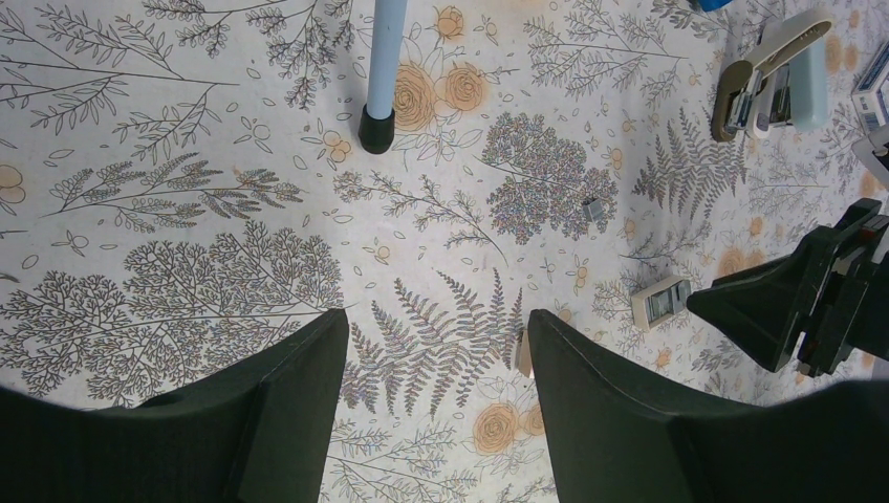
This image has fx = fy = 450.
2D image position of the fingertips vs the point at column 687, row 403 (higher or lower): Higher
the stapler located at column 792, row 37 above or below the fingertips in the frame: Above
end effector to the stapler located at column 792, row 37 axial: 28.0 cm
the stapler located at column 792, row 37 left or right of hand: Right
